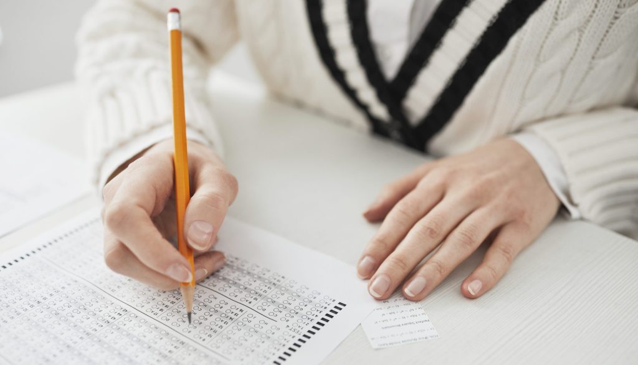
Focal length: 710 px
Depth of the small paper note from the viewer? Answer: 15.2 inches
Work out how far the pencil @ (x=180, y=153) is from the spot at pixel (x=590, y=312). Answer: 9.8 inches
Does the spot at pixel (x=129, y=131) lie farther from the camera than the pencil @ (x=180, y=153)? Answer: Yes
